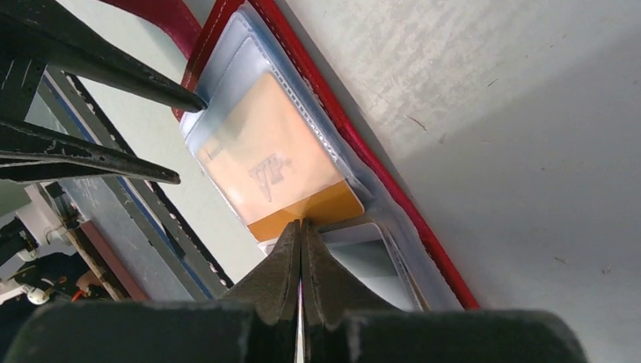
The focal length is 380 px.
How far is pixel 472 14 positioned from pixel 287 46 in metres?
0.05

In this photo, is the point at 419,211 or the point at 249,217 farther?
the point at 249,217

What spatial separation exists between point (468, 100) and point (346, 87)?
0.118 ft

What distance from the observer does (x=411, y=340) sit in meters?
0.03

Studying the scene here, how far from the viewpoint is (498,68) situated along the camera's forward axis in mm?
81

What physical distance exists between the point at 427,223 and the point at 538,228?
0.03m

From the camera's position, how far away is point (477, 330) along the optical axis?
0.03 meters

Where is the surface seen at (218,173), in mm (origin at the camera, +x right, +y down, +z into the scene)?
(-48, -4, 176)

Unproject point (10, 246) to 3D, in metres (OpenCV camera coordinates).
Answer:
(-0.774, 0.162, 0.901)

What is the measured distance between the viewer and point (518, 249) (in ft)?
0.33

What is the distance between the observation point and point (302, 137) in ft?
0.40

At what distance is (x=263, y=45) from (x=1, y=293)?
1.06 meters

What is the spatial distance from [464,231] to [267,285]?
60 millimetres

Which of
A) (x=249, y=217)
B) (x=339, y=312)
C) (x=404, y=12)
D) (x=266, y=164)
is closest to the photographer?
(x=339, y=312)

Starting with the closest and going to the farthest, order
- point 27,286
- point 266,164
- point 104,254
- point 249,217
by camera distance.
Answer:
point 266,164, point 249,217, point 104,254, point 27,286

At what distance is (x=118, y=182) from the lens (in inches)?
13.84

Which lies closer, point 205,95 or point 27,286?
point 205,95

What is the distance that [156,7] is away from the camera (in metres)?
0.14

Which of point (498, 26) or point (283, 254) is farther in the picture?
point (283, 254)

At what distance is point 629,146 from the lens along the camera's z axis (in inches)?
2.89

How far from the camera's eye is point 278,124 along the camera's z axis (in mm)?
127

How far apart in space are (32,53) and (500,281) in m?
0.18

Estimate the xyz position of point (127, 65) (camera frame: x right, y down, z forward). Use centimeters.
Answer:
(-6.9, -4.1, 13.2)
